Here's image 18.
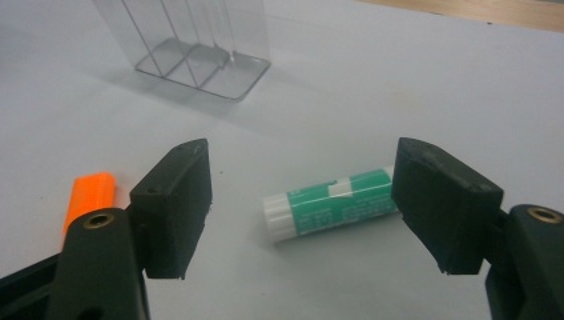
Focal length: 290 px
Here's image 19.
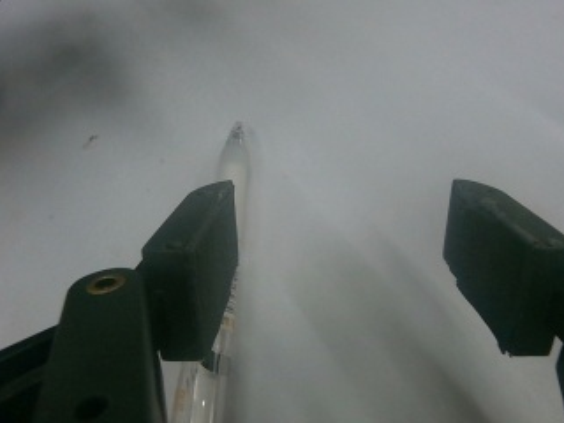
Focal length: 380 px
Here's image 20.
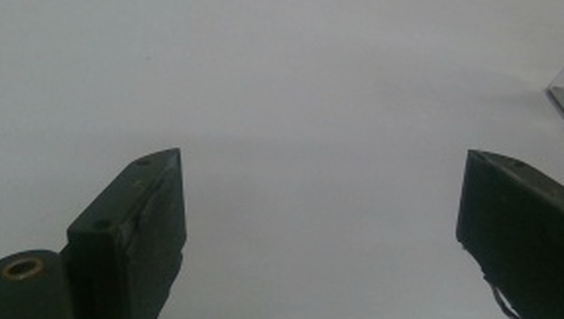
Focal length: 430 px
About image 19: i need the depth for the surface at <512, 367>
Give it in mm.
104 millimetres
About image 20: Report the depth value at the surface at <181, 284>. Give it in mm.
142 millimetres
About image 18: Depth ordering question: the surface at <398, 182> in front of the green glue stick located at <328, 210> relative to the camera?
yes
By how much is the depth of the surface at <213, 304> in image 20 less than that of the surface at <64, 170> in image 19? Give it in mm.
28 millimetres
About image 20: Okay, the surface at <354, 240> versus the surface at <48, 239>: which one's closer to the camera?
the surface at <48, 239>
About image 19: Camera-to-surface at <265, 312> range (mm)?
124 millimetres
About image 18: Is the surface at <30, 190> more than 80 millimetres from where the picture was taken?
yes
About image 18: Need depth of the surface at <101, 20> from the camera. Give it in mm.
346 millimetres
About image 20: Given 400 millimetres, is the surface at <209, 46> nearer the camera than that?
yes
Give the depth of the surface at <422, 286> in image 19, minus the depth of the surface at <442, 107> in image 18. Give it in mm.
-99 millimetres
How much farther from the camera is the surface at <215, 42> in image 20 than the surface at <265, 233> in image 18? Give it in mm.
53 millimetres
